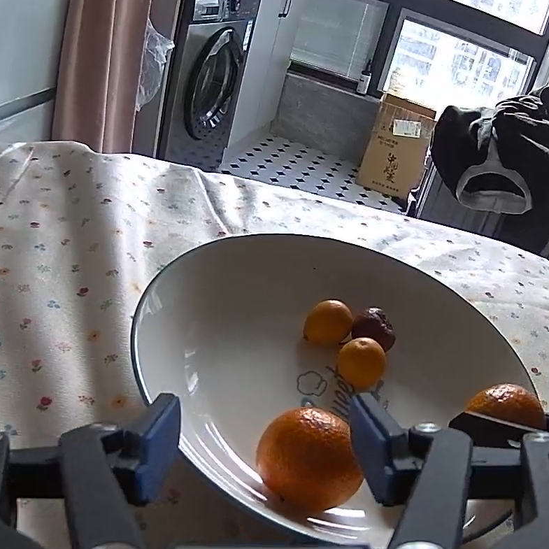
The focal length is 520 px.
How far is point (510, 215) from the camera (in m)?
1.130
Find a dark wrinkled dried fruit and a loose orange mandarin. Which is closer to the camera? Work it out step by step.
Dark wrinkled dried fruit: at (375, 326), depth ≈ 28.2 cm
Loose orange mandarin: at (309, 457), depth ≈ 18.5 cm
Depths: 18.5 < 28.2
Answer: loose orange mandarin
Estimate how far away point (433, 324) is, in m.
0.300
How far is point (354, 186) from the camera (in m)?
2.458
